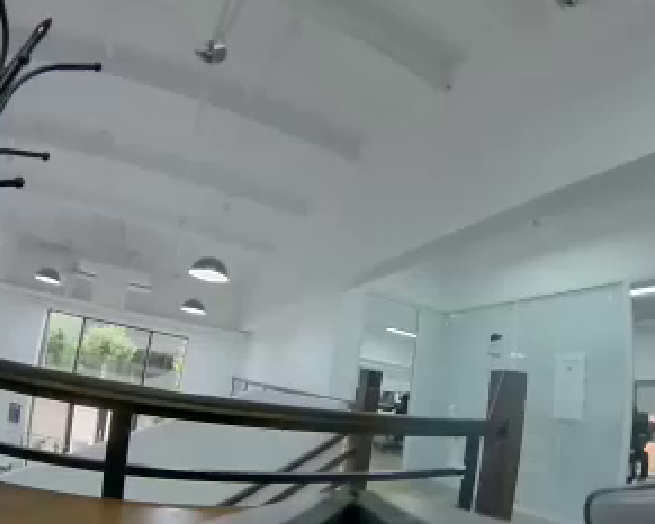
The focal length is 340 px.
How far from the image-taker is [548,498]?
2534 millimetres

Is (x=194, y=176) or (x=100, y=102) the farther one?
(x=194, y=176)

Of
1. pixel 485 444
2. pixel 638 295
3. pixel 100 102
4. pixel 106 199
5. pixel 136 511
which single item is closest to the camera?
pixel 136 511

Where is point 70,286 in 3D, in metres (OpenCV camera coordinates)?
(-4.932, 0.308, 5.727)

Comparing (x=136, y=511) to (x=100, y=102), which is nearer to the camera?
(x=136, y=511)

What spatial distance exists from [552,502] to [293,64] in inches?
195.49

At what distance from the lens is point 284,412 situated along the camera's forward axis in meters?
1.008

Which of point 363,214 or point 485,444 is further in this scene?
point 363,214

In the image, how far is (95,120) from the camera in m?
3.704

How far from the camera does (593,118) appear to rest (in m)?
1.433

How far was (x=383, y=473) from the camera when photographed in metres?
1.125

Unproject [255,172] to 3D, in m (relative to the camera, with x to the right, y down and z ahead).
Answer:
(-0.943, -1.200, 4.490)

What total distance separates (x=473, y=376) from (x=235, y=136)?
4.140 meters

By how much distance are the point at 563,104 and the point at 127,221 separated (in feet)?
19.076

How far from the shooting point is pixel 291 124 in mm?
3759

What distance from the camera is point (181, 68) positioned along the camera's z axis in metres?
3.124

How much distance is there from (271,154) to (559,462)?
4.745m

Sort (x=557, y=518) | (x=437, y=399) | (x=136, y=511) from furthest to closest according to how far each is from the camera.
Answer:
1. (x=437, y=399)
2. (x=557, y=518)
3. (x=136, y=511)

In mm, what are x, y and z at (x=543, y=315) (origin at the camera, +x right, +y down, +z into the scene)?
(2461, 546, 3436)

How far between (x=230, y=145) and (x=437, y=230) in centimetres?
285.8

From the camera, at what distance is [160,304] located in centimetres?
599.5

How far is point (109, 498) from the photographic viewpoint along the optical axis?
65.9cm

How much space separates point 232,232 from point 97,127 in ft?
8.498
